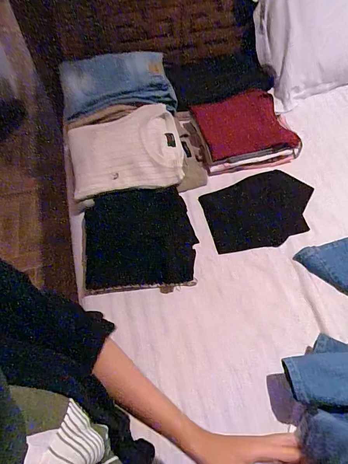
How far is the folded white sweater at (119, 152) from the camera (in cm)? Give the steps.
Opposite edges: (71, 160), (181, 142)
Actual size ~ 28.6 cm
Apparent size = sqrt((181 - 71)**2 + (160 - 142)**2) = 111 px
Focal length ~ 310 px
Depth = focal length * actual size / apparent size = 310 * 28.6 / 111 = 79.9 cm
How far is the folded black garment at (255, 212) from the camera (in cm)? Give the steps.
Opposite edges: (208, 228), (313, 189)
Actual size ~ 27.1 cm
Apparent size = sqrt((313 - 208)**2 + (228 - 189)**2) = 112 px
Depth = focal length * actual size / apparent size = 310 * 27.1 / 112 = 75.0 cm
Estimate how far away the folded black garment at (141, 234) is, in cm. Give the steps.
Opposite edges: (84, 241), (199, 241)
Actual size ~ 26.3 cm
Apparent size = 199 - 84 = 115 px
Depth = focal length * actual size / apparent size = 310 * 26.3 / 115 = 70.9 cm
